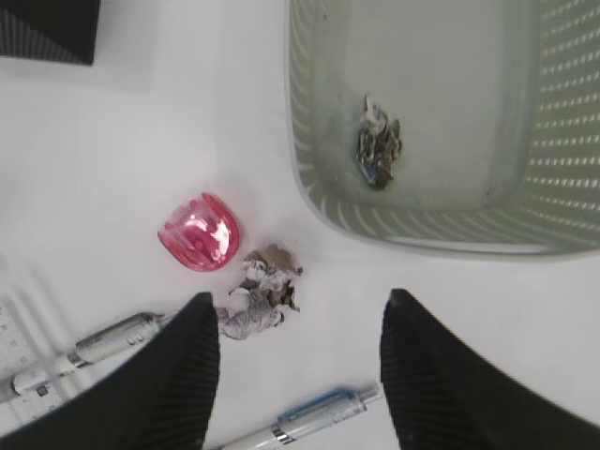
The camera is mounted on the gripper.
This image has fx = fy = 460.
Input: If the blue-grip pen at 301,422 were picked up and set down at the basket at 562,112, which way would it have moved across the image: left or right?
Output: Right
Input: To get to the blue-grip pen at 301,422, what vertical direction in the photo does the pink pencil sharpener at 199,233 need to move in?
Output: Down
Input: Looking at the picture, would you say the pink pencil sharpener at 199,233 is left or right of the basket at 562,112?
Output: Left
Input: Which way in the image, up or down, should the robot move the pink pencil sharpener at 199,233 to put it at the basket at 562,112?
Output: Up
Input: Is the pink pencil sharpener at 199,233 too broad to fit between fingers with a 8.9 cm opening? Reply YES or NO.
Output: NO
